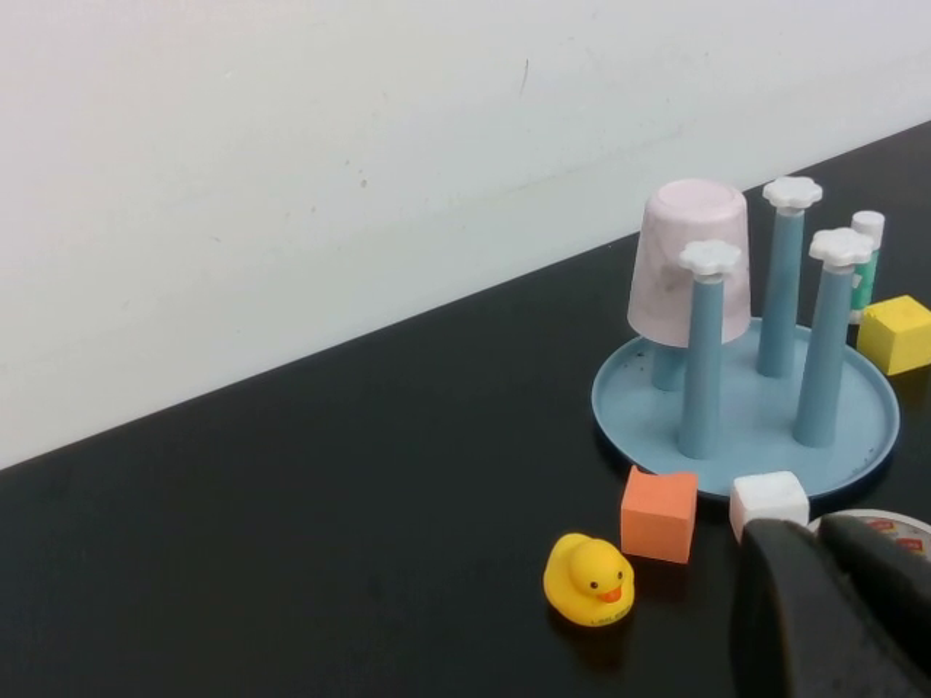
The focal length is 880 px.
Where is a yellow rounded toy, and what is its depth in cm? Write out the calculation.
Pixel: (586, 575)
Edge pixels: (546, 569), (633, 594)
Apparent span = sqrt((633 - 546)**2 + (594 - 569)**2) = 91 px
True span ~ 4.4 cm
Depth = focal length * true span / apparent span = 880 * 4.4 / 91 = 42.5 cm
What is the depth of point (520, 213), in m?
0.692
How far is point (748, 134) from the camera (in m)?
0.779
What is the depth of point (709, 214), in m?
0.475
